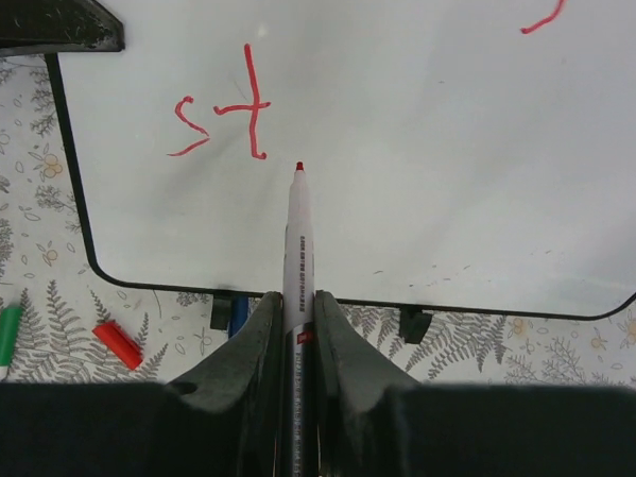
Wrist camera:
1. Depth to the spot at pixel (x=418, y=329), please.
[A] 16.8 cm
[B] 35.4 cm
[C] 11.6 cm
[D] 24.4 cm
[B] 35.4 cm
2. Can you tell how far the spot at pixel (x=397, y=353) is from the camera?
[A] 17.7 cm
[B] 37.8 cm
[B] 37.8 cm
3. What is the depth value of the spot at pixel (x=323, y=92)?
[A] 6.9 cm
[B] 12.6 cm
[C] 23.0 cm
[C] 23.0 cm
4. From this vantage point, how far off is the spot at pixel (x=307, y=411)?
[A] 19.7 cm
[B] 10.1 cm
[B] 10.1 cm
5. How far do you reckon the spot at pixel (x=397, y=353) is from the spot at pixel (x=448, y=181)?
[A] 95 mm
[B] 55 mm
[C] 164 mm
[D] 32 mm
[C] 164 mm
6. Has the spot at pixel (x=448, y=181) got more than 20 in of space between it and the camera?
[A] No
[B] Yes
[A] No
